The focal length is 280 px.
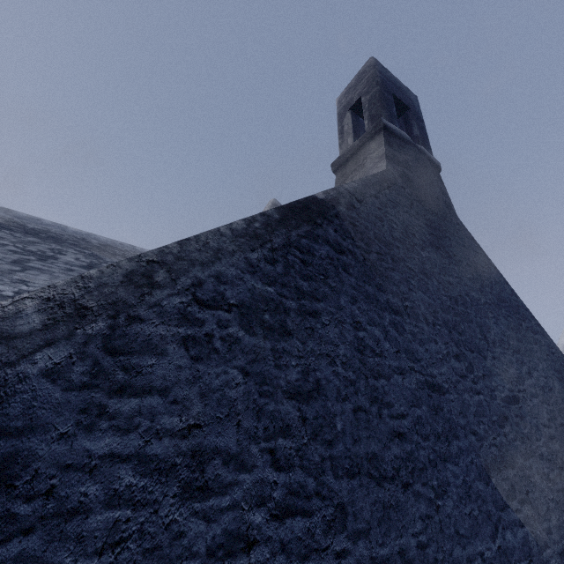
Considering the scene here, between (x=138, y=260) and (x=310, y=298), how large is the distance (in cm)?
136

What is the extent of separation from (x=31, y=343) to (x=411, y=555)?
115 inches

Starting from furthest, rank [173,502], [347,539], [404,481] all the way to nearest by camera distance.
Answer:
[404,481] > [347,539] > [173,502]

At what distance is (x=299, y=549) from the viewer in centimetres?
168

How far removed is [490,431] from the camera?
3.47 meters

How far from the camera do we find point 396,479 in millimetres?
2320

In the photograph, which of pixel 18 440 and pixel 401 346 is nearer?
pixel 18 440

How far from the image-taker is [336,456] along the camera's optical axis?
2.05 meters

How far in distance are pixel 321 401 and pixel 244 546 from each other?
0.95 meters

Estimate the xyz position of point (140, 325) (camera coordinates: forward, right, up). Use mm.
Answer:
(1584, -794, -245)

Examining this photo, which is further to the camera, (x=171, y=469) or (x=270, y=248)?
(x=270, y=248)

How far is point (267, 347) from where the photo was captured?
2.02 metres

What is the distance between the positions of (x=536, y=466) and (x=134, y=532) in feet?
15.7

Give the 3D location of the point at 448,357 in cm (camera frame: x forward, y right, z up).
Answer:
(352, 207, -94)

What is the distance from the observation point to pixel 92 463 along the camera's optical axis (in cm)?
128

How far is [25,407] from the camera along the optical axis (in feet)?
3.98

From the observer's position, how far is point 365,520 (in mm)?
2018

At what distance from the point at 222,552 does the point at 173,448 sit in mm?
583

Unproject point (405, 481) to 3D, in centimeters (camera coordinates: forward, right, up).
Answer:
(238, 104, -168)

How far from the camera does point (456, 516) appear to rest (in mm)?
2607

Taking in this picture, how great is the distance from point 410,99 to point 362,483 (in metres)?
7.76

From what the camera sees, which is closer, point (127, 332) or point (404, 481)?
point (127, 332)

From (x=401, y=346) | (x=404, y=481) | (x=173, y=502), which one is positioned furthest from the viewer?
(x=401, y=346)
